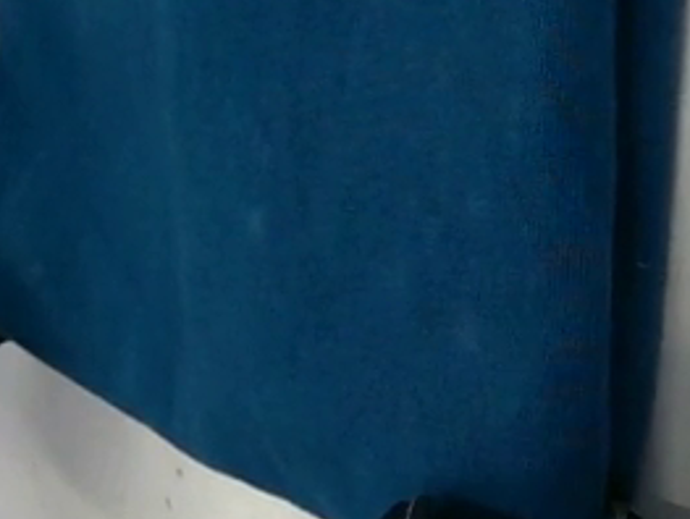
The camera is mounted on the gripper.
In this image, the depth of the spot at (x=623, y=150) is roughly 0.135 meters.
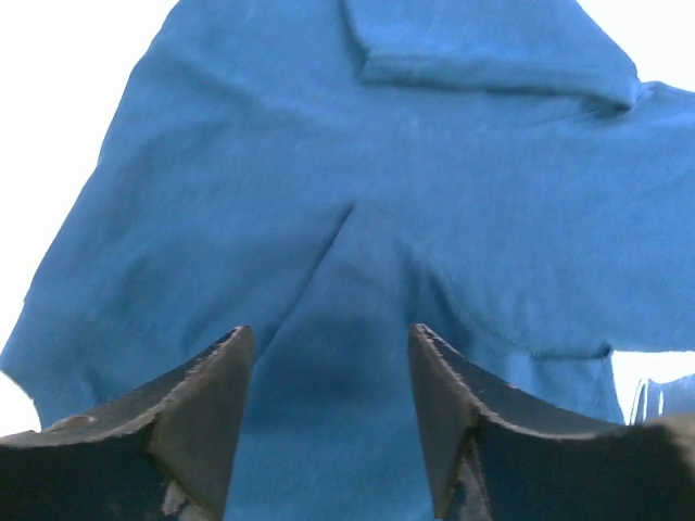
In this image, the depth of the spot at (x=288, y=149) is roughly 0.176 meters.
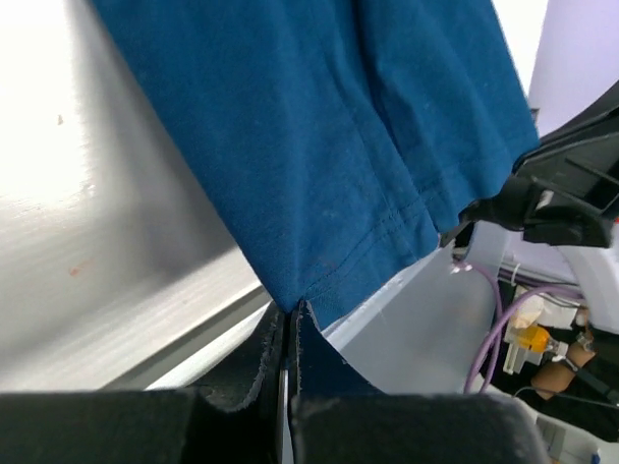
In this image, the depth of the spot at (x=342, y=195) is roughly 0.195 meters.
